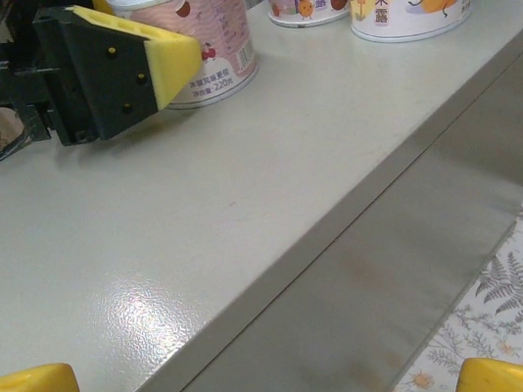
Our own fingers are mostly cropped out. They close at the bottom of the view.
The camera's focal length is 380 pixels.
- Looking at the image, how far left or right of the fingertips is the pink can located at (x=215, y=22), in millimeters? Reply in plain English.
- The left-right offset of the pink can located at (x=215, y=22) with respect to the end effector is 26mm to the left.
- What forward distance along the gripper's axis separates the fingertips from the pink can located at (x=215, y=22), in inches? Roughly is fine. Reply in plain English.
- The approach-axis offset between the TCP and the pink can located at (x=215, y=22) is 7in.
